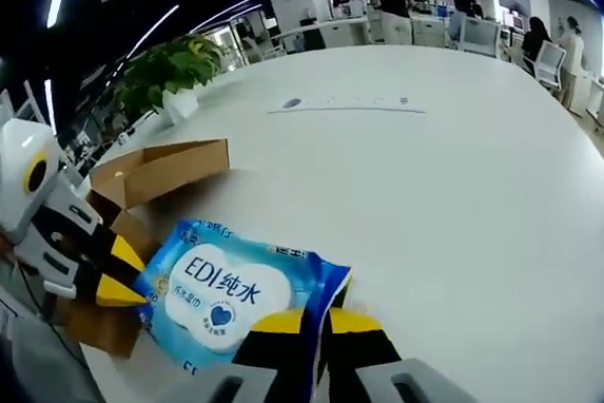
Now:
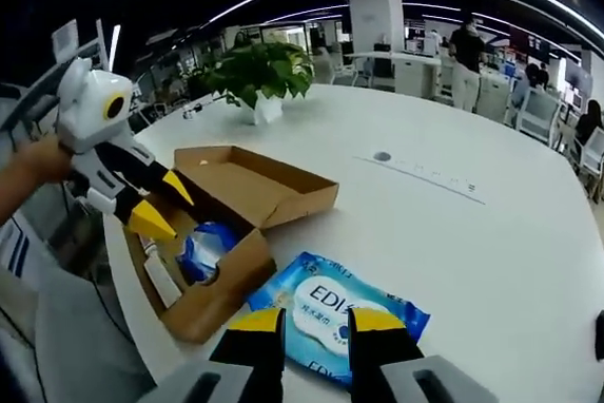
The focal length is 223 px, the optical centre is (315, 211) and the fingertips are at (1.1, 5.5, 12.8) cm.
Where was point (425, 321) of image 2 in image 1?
[341, 277]
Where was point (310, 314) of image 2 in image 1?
[181, 297]
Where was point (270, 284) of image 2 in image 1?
[148, 269]
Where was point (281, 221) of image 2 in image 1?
[153, 195]
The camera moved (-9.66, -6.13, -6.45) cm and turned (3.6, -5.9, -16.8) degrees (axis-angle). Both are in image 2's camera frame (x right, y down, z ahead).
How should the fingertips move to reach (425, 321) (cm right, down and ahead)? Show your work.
Match in image 1: (341, 277)
Lens distortion: too large to triangulate
Depth: about 18.5 cm
Right of the camera: about 11.1 cm
Down from the camera: about 11.1 cm
From the fingertips = (right, down, depth) - fingertips = (11.1, 11.1, 18.5) - (1.1, 5.5, 12.8) = (10.0, 5.6, 5.7) cm
Between the fingers? no
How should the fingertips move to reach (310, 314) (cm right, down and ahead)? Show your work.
Match in image 1: (181, 297)
Lens distortion: too large to triangulate
Depth: about 20.8 cm
Right of the camera: about -0.5 cm
Down from the camera: about 10.5 cm
From the fingertips = (right, down, depth) - fingertips = (-0.5, 10.5, 20.8) - (1.1, 5.5, 12.8) = (-1.6, 5.0, 8.0) cm
Between the fingers? no
